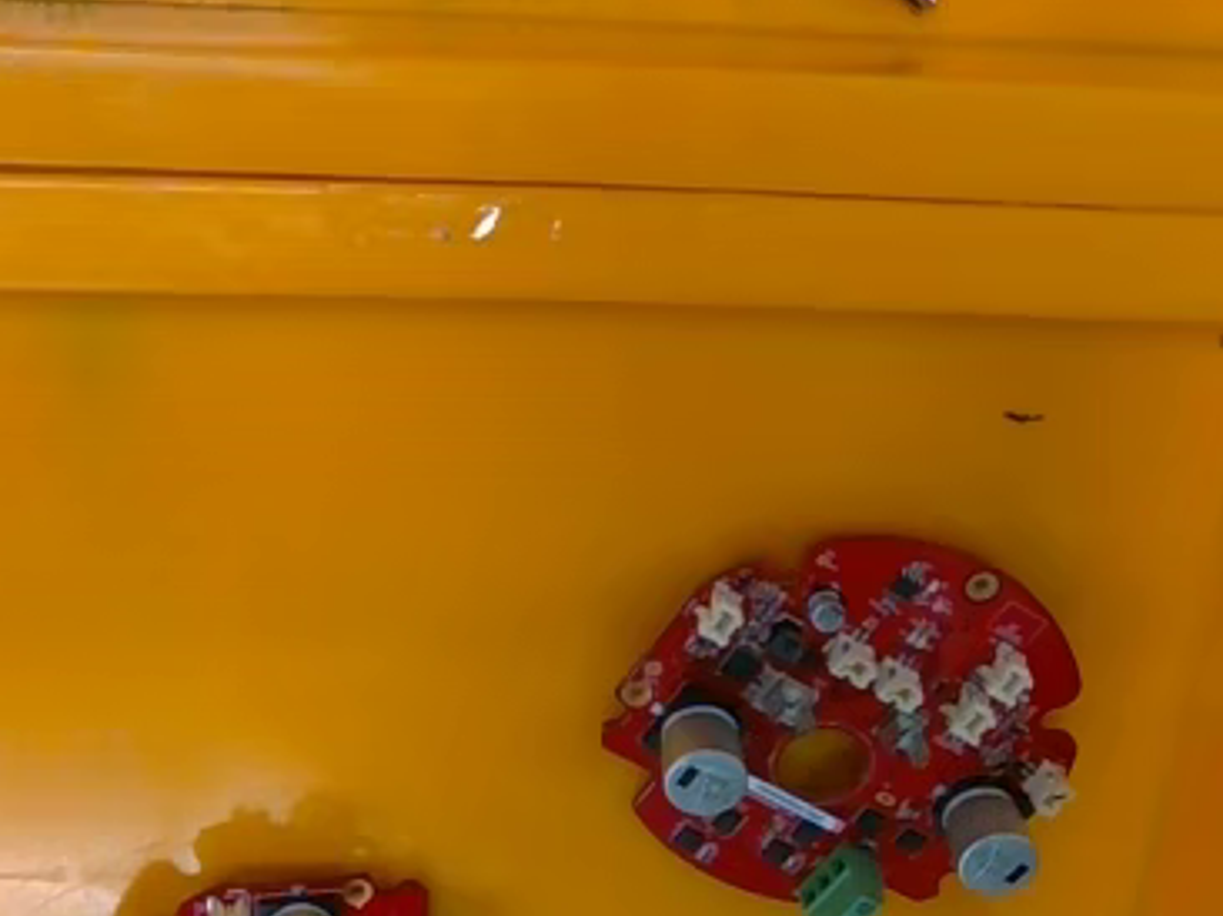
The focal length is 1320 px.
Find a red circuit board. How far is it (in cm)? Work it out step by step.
Pixel: (940, 616)
Edge pixels: (613, 717), (1047, 717)
Size in pixels = 1047 - 613 = 434 px
Physical size: about 8.7 cm
Distance = focal length * physical size / size in pixels = 1320 * 8.7 / 434 = 26.5 cm
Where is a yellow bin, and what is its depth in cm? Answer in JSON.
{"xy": [232, 229], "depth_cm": 16.9}
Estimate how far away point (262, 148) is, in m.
0.17
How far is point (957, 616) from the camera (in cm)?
25.1
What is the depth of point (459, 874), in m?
0.28
